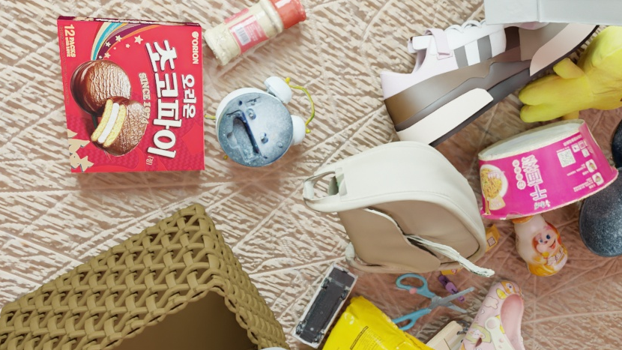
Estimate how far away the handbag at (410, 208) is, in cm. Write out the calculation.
Endpoints: (304, 201), (478, 202)
True size ≈ 20.3 cm
Size in the image = √((478 − 304)² + (202 − 201)²) = 174 px
Focal length ≈ 690 px
Distance from the camera = focal length × true size ÷ size in the image = 690 × 20.3 ÷ 174 = 80.5 cm
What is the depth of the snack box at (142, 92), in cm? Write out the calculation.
Endpoints: (130, 20), (130, 172)
True size ≈ 15.8 cm
Size in the image = 172 − 20 = 152 px
Distance from the camera = focal length × true size ÷ size in the image = 690 × 15.8 ÷ 152 = 71.7 cm
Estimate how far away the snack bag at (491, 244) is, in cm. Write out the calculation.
Endpoints: (445, 276), (496, 225)
True size ≈ 9.9 cm
Size in the image = √((496 − 445)² + (276 − 225)²) = 72 px
Distance from the camera = focal length × true size ÷ size in the image = 690 × 9.9 ÷ 72 = 94.9 cm
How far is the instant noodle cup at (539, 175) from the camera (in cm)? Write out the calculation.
Endpoints: (481, 213), (616, 168)
True size ≈ 17.8 cm
Size in the image = √((616 − 481)² + (213 − 168)²) = 142 px
Distance from the camera = focal length × true size ÷ size in the image = 690 × 17.8 ÷ 142 = 86.5 cm
